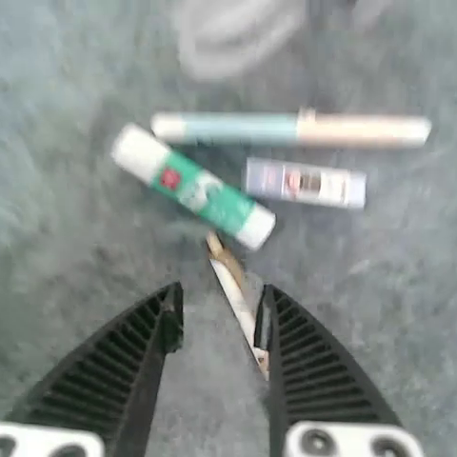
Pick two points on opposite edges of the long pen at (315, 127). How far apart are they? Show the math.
Real size: about 14.7 cm
Opposite edges: (150, 124), (430, 130)
Size in pixels = sqrt((430 - 150)^2 + (130 - 124)^2) = 280 px
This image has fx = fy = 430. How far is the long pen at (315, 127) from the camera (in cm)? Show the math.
Depth = focal length * real size / size in pixels = 430 * 14.7 / 280 = 22.6 cm
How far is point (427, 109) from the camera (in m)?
0.23
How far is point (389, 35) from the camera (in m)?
0.24
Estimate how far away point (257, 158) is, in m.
0.22
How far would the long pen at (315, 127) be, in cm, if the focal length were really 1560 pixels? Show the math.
Depth = focal length * real size / size in pixels = 1560 * 14.7 / 280 = 81.9 cm
